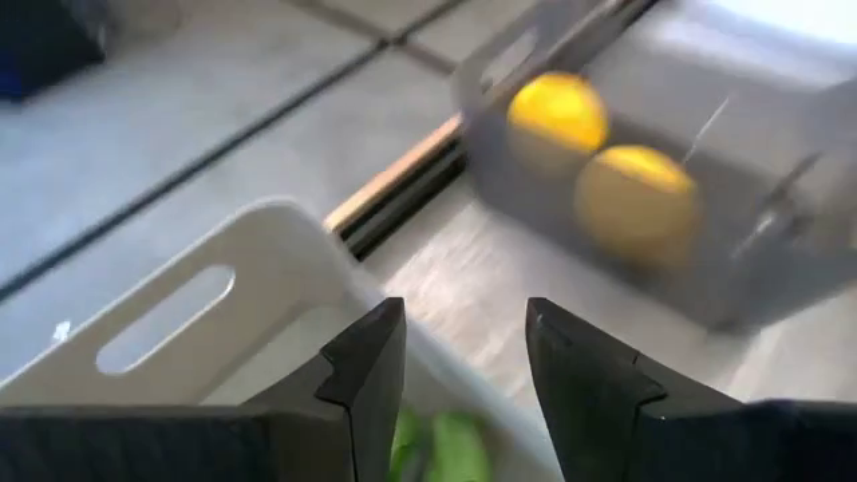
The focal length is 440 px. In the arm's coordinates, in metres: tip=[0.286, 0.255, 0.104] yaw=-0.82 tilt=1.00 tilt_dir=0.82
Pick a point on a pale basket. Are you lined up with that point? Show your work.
Pale basket: pixel (202, 308)
Where the gripper would land if it went straight down: (479, 406)
Error right in the image ≈ -0.117 m
Error up in the image ≈ 0.041 m
Image right, in the arm's axes = (cos(yaw), sin(yaw)) = (cos(-0.82), sin(-0.82)) = (0.682, -0.731)
Image up, in the arm's axes = (-sin(yaw), cos(yaw)) = (0.731, 0.682)
Move = error right × image right + error up × image up = -0.117 × (0.682, -0.731) + 0.041 × (0.731, 0.682) = (-0.050, 0.113) m
Target = tip + move = (0.286, 0.255) + (-0.050, 0.113) = (0.236, 0.368) m
Length of the move = √((-0.050)² + 0.113²) = 0.124 m
Lined up (within 0.02 m)? 0.124 ≥ 0.02, so no
